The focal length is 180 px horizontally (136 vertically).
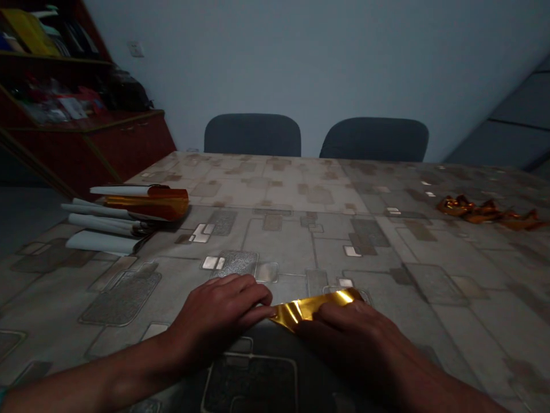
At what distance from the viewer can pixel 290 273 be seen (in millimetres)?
284

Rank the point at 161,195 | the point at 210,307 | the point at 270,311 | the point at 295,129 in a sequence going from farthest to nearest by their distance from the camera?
the point at 295,129, the point at 161,195, the point at 270,311, the point at 210,307

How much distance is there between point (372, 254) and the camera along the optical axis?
1.077 feet

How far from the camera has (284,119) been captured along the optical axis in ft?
2.38

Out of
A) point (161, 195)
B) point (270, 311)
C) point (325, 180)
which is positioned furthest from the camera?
point (325, 180)

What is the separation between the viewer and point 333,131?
27.86 inches

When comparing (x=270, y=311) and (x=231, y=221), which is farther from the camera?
(x=231, y=221)

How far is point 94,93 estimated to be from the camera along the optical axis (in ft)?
3.77

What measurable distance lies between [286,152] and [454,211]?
591 mm

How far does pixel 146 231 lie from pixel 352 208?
43.5 centimetres

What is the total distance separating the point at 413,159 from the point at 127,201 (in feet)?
3.12

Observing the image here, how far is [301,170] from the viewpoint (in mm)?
606

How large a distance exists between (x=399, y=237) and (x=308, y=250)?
189mm

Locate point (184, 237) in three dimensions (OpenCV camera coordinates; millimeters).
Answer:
(-171, 78, 333)

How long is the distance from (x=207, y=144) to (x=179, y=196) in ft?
1.60

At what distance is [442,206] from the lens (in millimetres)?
446

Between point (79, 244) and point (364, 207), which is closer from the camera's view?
point (79, 244)

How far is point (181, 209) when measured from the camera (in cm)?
36.7

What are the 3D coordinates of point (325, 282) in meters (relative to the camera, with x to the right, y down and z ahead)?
(0.076, 0.150, 0.277)

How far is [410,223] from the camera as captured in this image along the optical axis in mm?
404

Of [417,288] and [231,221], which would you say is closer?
[417,288]

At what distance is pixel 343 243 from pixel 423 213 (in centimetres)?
25.2

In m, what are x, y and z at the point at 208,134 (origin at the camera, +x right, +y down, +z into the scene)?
(-0.275, -0.393, 0.719)
